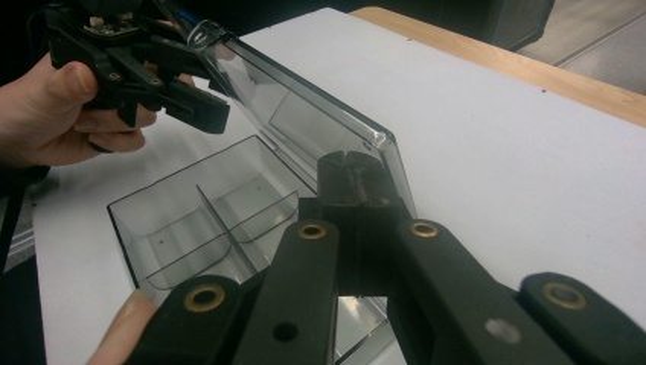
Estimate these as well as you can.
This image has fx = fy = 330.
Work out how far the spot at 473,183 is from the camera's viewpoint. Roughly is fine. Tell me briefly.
From the viewpoint of this photo, the spot at 473,183 is 0.28 meters away.
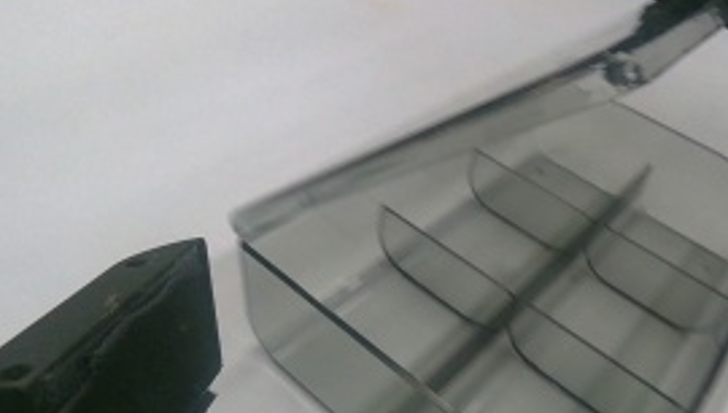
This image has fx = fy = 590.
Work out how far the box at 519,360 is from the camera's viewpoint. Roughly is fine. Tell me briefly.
From the viewpoint of this photo, the box at 519,360 is 0.20 meters away.
